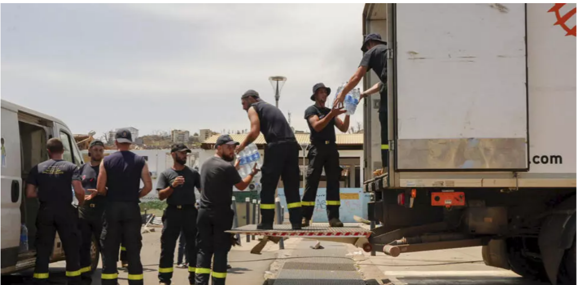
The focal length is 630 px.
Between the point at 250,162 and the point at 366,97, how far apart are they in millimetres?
2101

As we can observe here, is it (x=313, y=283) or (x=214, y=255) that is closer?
(x=214, y=255)

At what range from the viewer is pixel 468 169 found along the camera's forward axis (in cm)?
656

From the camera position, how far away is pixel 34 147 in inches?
333

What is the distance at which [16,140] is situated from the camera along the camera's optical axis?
723cm

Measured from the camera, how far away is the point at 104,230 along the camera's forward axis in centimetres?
699

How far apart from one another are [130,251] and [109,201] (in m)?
0.60

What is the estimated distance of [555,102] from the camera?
6547 mm

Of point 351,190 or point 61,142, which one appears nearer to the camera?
point 61,142

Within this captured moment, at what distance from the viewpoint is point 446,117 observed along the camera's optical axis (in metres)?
6.54

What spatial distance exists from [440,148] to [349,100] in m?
1.65

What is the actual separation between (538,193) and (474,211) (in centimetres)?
75

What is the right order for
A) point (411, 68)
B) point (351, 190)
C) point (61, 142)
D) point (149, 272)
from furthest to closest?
point (351, 190) → point (149, 272) → point (61, 142) → point (411, 68)

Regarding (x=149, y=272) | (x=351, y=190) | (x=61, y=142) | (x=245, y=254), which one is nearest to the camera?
(x=61, y=142)

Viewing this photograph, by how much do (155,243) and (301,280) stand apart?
8.03 m

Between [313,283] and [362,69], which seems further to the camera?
[313,283]

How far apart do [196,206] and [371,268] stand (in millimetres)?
3293

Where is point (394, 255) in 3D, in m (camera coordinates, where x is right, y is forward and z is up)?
(1.23, 7.27, -1.30)

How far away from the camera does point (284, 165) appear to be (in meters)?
7.36

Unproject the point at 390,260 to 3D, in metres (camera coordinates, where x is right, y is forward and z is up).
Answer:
(1.99, 12.26, -2.30)

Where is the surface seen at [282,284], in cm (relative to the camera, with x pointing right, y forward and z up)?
(-8, 885, -200)

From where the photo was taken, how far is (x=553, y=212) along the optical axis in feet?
23.1

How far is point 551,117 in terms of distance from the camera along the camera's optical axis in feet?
21.5
